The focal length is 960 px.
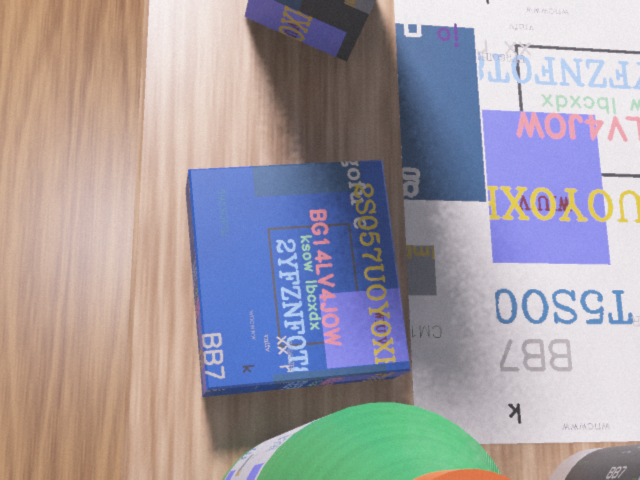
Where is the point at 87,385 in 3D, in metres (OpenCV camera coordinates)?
(-0.252, 0.158, 1.045)

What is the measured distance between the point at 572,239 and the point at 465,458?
209 millimetres

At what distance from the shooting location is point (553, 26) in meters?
0.418

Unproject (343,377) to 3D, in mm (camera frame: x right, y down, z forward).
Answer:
(8, 48, 338)

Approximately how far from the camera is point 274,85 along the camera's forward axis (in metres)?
0.388

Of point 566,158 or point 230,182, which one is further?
point 566,158

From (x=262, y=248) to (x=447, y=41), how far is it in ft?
0.431

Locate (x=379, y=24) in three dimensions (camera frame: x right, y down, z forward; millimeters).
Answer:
(25, -90, 404)

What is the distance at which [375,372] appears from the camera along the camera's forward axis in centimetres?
33.9

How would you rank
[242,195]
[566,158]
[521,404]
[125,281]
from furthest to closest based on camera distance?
[125,281]
[566,158]
[521,404]
[242,195]

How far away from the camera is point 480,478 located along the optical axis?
0.165 m

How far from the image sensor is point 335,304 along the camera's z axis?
0.343 m

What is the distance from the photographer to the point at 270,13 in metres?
0.383

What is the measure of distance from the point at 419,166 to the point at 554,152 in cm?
6.0

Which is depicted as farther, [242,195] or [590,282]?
[590,282]

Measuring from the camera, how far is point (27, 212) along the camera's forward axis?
1.080 meters

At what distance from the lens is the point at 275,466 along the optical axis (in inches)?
8.51

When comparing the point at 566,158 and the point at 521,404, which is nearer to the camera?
the point at 521,404

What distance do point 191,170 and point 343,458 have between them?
0.551ft

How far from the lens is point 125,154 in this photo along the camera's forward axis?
3.665 ft

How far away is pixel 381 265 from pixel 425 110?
0.082m

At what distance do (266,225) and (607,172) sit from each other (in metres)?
0.154

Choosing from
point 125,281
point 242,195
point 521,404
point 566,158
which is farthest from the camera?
point 125,281
